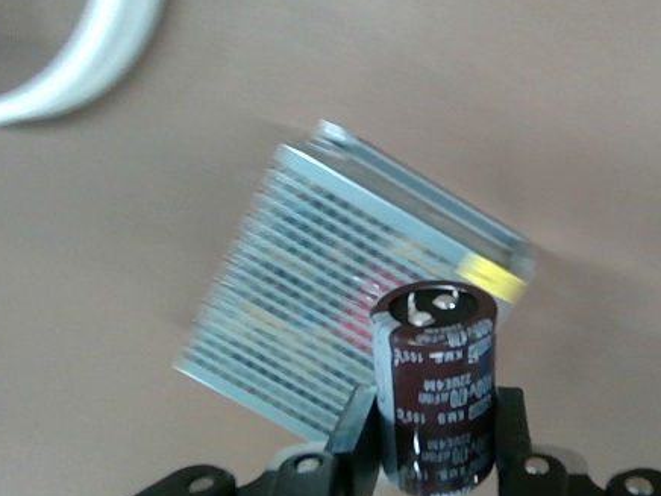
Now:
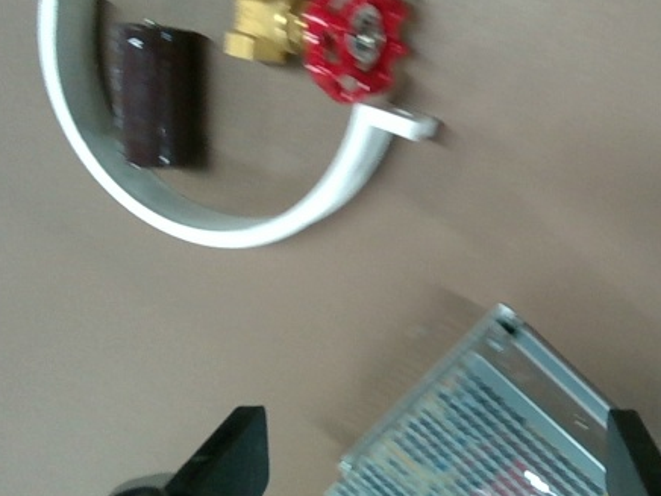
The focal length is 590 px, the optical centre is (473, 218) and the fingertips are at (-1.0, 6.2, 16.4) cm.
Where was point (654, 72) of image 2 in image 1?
out of view
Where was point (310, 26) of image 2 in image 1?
out of view
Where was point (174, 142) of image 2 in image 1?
out of view
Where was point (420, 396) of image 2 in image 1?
[251, 220]
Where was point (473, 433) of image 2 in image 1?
[316, 244]
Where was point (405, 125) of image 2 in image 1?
out of view
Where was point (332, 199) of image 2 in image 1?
[107, 33]
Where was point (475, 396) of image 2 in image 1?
[308, 200]
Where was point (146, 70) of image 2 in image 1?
out of view
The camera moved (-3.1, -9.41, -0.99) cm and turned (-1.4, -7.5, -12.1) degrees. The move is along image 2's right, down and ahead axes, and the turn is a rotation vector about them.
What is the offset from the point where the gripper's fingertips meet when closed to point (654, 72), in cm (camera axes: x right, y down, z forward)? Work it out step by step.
In image 1: out of view, so can't triangulate
Estimated depth ≈ 22.5 cm
Right of the camera = (x - centre x) · depth / focal length = (654 - 473) · 22.5 / 590 = 6.9 cm
Down from the camera = (y - centre y) · depth / focal length = (72 - 218) · 22.5 / 590 = -5.6 cm
Offset = (right, down, depth) - fingertips = (6.9, -5.6, 22.5) - (-1.0, 6.2, 16.4) = (7.9, -11.8, 6.1) cm
Between the fingers? no
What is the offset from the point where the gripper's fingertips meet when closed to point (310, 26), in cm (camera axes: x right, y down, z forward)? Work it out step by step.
In image 1: out of view, so can't triangulate
Estimated depth ≈ 20.3 cm
Right of the camera = (x - centre x) · depth / focal length = (310 - 473) · 20.3 / 590 = -5.6 cm
Down from the camera = (y - centre y) · depth / focal length = (26 - 218) · 20.3 / 590 = -6.6 cm
Offset = (right, down, depth) - fingertips = (-5.6, -6.6, 20.3) - (-1.0, 6.2, 16.4) = (-4.6, -12.8, 3.9) cm
Between the fingers? no
